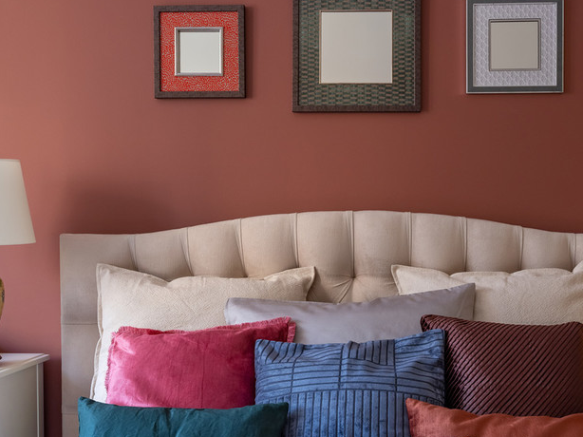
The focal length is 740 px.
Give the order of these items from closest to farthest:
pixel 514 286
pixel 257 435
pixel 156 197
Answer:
pixel 257 435 → pixel 514 286 → pixel 156 197

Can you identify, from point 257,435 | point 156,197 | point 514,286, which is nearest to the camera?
point 257,435

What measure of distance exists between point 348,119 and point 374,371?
100cm

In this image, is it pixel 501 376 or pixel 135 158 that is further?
pixel 135 158

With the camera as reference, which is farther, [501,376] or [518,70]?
[518,70]

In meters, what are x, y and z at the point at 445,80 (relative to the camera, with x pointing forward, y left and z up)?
(2.48, -0.52, 0.46)

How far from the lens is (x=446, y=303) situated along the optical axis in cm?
207

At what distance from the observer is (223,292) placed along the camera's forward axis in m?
2.24

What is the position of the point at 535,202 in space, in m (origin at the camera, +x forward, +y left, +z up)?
(2.45, -0.81, 0.05)

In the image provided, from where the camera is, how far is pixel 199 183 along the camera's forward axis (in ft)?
8.35

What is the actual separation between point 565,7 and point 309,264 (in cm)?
121

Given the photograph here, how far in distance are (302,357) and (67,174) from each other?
1184 millimetres

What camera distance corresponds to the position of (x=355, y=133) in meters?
2.50

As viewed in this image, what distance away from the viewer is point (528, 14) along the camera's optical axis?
8.00 feet

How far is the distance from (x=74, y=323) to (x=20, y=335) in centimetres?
29

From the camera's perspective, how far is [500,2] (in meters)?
2.44

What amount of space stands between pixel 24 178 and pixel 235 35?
2.87ft

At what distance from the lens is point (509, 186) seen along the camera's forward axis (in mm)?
2458

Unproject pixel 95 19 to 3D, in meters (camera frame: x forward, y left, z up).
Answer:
(2.56, 0.67, 0.68)

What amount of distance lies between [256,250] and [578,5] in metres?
1.34

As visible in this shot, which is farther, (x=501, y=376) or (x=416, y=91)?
(x=416, y=91)

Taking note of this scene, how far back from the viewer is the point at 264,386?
185 cm

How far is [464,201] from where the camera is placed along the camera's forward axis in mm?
2469
